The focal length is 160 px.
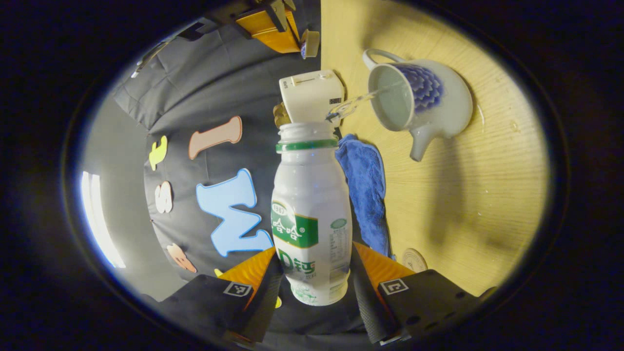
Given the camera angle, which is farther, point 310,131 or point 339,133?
point 339,133

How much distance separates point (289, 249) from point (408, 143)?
217 mm

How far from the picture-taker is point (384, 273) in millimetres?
77

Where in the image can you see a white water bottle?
(312, 204)

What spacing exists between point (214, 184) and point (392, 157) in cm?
63.7

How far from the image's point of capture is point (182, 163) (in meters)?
0.576

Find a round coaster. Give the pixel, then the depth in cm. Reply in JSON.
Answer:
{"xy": [414, 259], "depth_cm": 21.6}

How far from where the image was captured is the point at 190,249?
0.563 meters

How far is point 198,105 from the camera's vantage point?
0.577m

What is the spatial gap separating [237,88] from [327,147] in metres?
0.749

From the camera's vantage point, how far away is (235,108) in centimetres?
56.8

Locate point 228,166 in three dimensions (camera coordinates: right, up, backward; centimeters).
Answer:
(-33.3, 5.3, -55.9)

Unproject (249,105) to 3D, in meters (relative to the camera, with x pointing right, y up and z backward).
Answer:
(-0.269, 0.356, -0.565)

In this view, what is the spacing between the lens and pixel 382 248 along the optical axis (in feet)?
1.104

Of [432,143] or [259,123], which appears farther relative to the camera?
[259,123]

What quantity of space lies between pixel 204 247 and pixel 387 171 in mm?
833

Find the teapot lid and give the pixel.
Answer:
(309, 43)

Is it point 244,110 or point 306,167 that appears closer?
point 306,167

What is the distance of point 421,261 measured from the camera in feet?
0.619

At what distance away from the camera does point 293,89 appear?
0.320 meters
